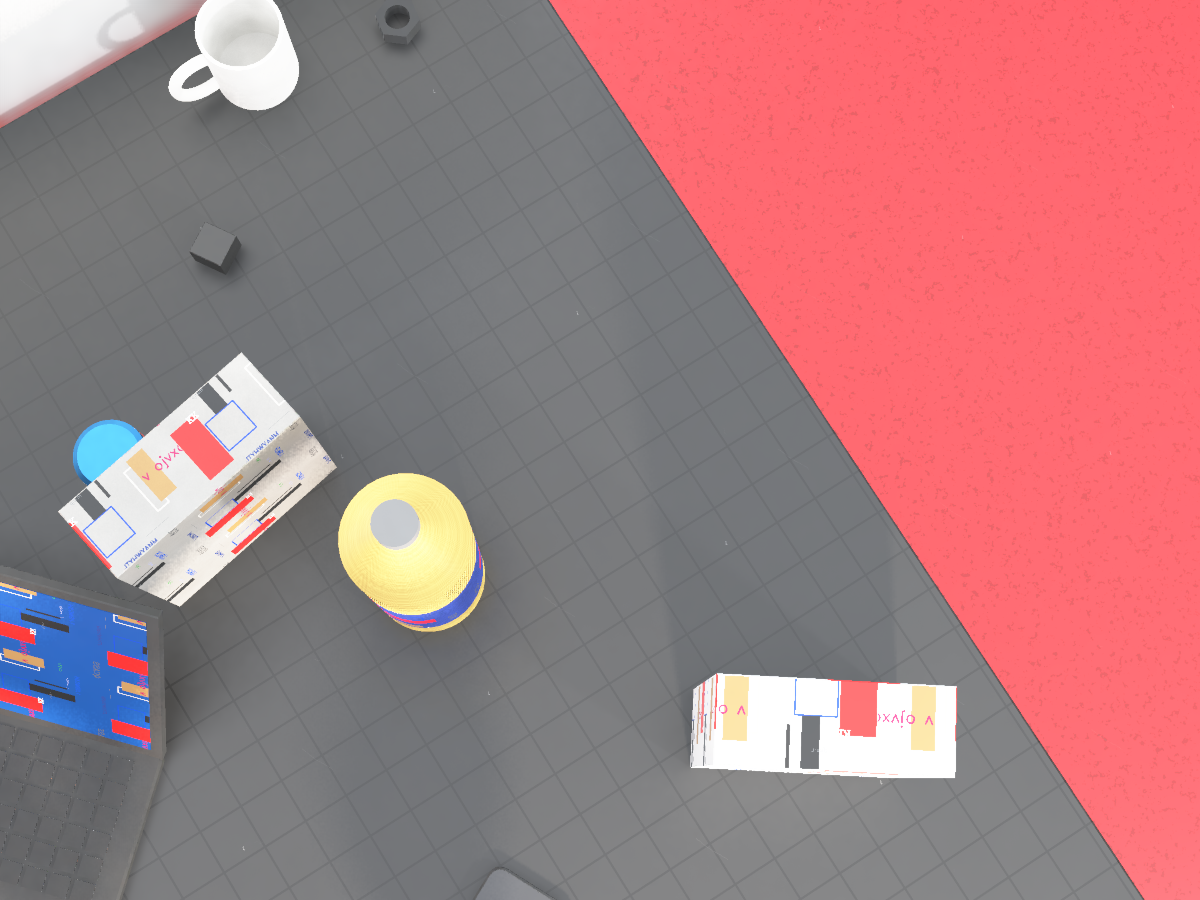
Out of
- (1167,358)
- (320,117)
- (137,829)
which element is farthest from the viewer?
(1167,358)

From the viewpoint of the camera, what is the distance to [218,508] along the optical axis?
132.3 cm

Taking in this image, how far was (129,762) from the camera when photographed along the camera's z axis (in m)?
1.444

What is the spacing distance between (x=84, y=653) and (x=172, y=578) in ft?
0.268

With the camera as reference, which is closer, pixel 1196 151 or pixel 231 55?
pixel 231 55

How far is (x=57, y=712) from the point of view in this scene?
142.9 cm

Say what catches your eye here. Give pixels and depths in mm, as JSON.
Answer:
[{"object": "box", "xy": [200, 485], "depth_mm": 1280}]

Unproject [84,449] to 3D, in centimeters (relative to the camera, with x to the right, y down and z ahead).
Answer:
(-37.0, 0.0, 136.3)

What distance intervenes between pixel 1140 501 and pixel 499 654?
1.225 meters

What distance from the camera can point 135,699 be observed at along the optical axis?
1391mm

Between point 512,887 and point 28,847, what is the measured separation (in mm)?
367

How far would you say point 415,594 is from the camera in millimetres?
1241

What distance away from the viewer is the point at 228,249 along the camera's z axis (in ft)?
4.920

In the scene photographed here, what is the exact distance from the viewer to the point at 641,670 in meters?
1.477

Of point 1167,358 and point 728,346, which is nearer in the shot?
point 728,346

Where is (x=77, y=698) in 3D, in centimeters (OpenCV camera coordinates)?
(-38.8, 18.4, 140.8)

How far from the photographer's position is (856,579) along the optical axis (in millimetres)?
1492

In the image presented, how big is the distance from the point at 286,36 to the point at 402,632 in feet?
1.557
